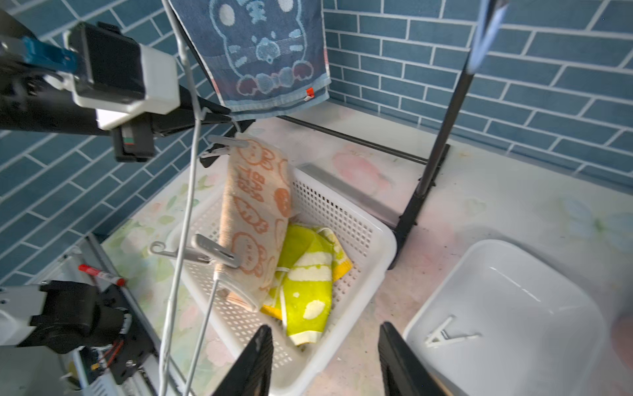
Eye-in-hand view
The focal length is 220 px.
Question: From the camera's view, does the grey-white clothespin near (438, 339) add to the count of things on the gripper's right side?
Answer: yes

Question: Imagine wiping the image blank with a sideways stroke beginning at the left border. Does the grey-white clothespin vanish ahead of the centre point?
Answer: no

